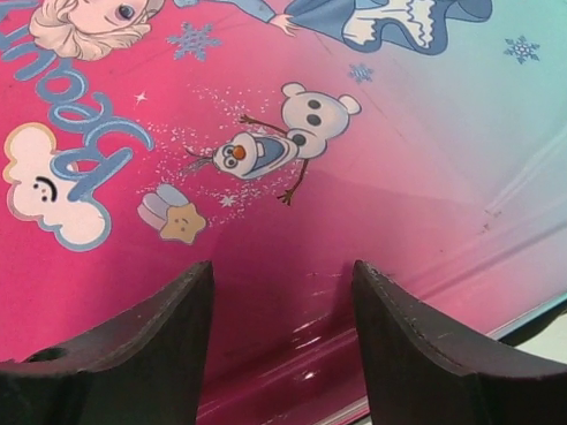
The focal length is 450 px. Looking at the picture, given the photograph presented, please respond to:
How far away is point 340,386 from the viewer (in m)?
0.14

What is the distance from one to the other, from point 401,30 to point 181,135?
0.348 feet

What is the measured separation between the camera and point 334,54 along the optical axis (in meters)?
0.19

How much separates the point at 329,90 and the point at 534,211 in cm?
9.1

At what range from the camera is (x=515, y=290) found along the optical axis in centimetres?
15.5

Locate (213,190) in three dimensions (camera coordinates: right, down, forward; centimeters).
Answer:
(-2.6, -0.8, 16.4)

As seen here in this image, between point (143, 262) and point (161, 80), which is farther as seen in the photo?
point (161, 80)

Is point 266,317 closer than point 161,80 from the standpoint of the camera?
Yes

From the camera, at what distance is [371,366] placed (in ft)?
0.39

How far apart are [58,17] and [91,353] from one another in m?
0.18

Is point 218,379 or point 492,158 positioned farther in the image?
point 492,158

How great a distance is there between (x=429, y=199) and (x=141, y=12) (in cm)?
14.9

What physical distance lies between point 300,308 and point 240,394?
0.108 feet

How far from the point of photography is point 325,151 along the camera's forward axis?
6.73 inches

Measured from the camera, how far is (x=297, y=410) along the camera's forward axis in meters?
0.14

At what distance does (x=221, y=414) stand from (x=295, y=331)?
0.03m

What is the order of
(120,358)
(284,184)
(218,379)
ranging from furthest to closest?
(284,184) → (218,379) → (120,358)

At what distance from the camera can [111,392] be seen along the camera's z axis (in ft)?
0.21

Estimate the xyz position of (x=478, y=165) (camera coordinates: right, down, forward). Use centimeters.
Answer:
(7.4, -1.8, 17.1)

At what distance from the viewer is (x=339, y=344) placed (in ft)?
0.48

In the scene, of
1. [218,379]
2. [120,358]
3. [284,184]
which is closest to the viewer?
[120,358]

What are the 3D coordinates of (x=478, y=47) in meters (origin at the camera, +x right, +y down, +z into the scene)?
(0.084, -0.071, 0.193)

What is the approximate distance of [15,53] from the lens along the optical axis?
191mm
